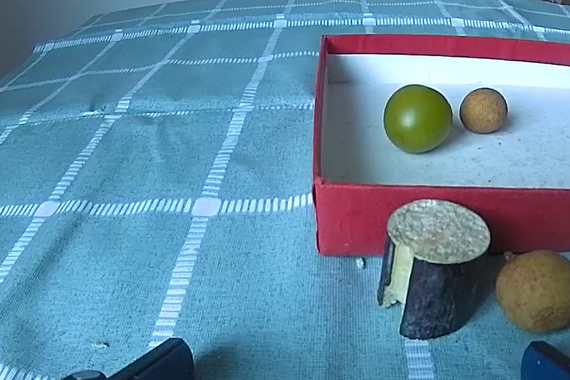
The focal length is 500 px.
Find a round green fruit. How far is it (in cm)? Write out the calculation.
Location: (419, 118)
Edge pixels: (383, 118), (452, 118)
Apparent size = 452 − 383 = 69 px
Real size ≈ 3.4 cm
Distance = focal length × real size ÷ apparent size = 500 × 3.4 ÷ 69 = 24.6 cm
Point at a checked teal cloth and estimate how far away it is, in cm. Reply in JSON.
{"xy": [118, 199], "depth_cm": 22.8}
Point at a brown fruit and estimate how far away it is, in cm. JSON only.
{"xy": [538, 287], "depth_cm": 15.3}
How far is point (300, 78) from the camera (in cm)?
34.3
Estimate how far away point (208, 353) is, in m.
0.157
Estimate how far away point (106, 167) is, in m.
0.252
